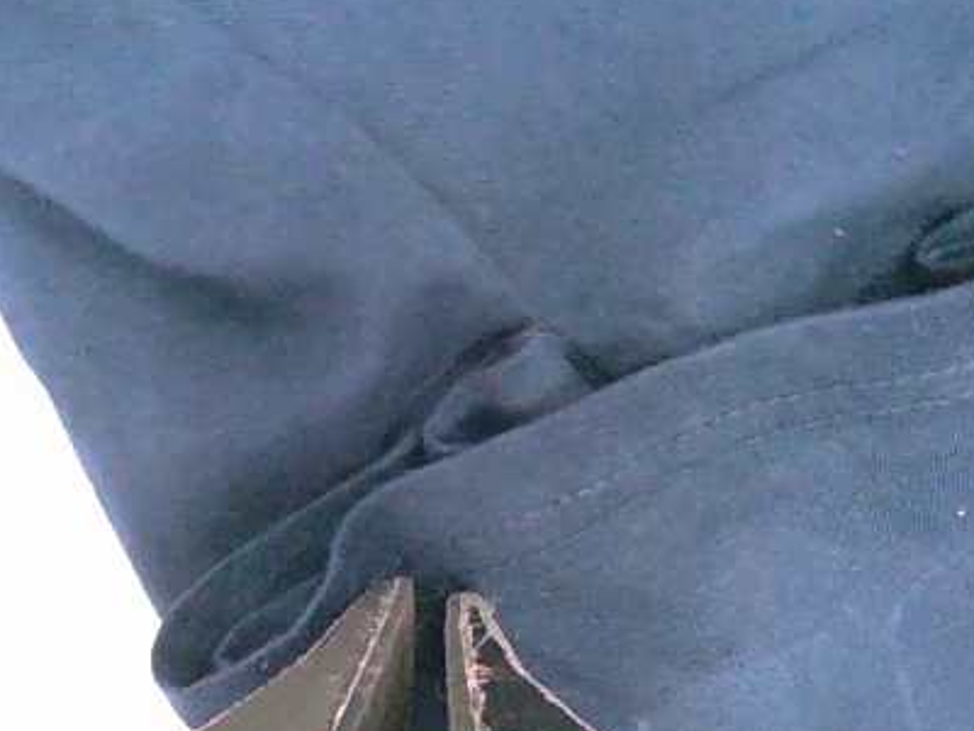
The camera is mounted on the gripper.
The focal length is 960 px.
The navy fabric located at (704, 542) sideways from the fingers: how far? Right 0.045 m.
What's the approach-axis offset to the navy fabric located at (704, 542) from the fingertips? About 0.014 m.
